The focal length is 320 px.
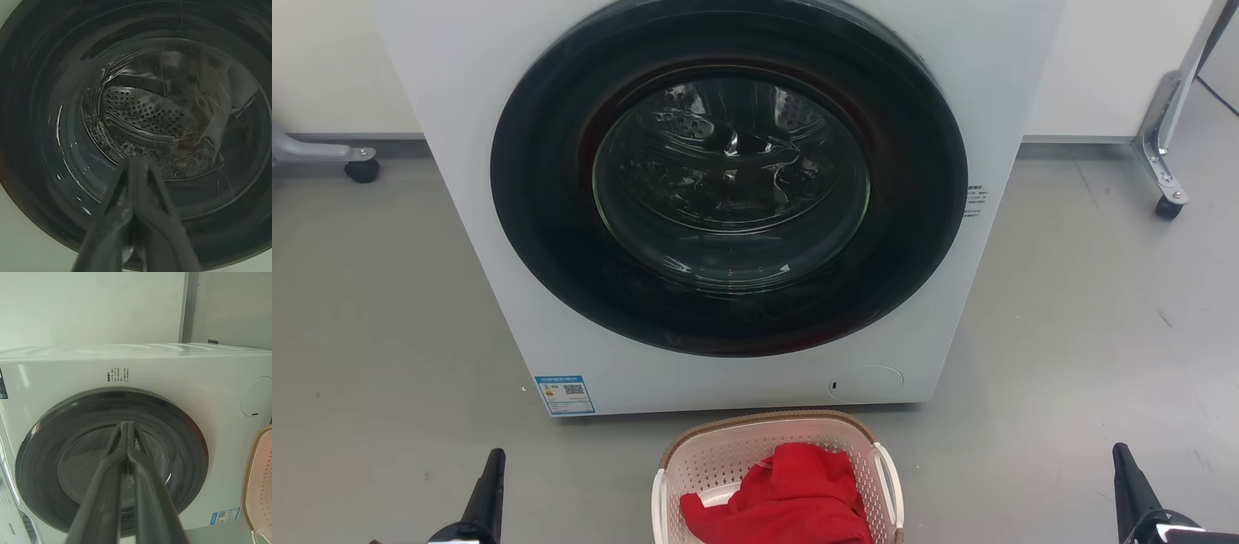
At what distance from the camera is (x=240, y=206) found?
47.8 cm

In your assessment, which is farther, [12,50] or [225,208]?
[225,208]

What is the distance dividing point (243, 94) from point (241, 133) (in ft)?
0.18

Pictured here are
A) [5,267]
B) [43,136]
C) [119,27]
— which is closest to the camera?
[119,27]

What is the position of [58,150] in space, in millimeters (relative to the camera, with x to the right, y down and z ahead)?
(-116, 22, 465)

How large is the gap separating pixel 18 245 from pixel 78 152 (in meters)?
0.23

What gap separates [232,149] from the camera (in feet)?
1.50

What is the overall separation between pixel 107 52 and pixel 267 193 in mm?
299

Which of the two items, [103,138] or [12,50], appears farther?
[103,138]

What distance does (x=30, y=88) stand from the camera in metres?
0.40

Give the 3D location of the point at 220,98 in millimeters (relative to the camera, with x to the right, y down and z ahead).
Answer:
(115, -50, 433)

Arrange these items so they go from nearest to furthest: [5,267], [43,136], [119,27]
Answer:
[119,27] → [43,136] → [5,267]

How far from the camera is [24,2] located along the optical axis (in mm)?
372

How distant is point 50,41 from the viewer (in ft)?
1.23

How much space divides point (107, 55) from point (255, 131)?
0.22 metres

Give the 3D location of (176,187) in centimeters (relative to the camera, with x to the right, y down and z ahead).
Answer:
(6.8, 8.7, 52.1)

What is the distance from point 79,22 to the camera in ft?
1.19

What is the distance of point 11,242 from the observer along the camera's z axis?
1.831 feet

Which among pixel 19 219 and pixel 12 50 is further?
pixel 19 219

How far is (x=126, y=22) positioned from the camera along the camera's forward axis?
360 millimetres

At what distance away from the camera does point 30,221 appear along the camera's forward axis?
1.737 ft

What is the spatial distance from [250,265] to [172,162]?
24.3 centimetres

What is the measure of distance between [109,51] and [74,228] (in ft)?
0.97
